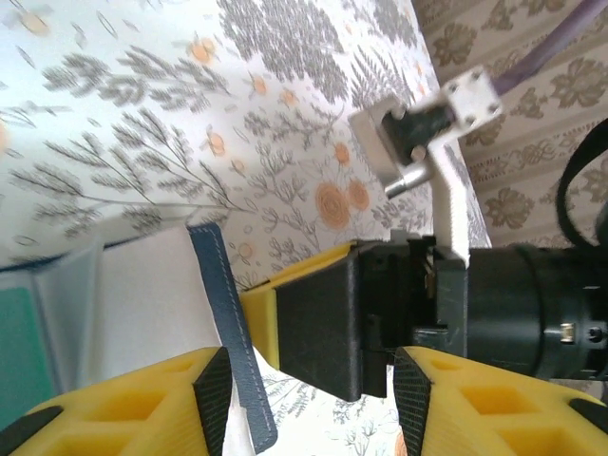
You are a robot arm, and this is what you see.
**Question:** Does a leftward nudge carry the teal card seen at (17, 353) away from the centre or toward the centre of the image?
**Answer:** Away from the centre.

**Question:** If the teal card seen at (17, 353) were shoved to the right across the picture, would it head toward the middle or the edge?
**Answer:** The middle.

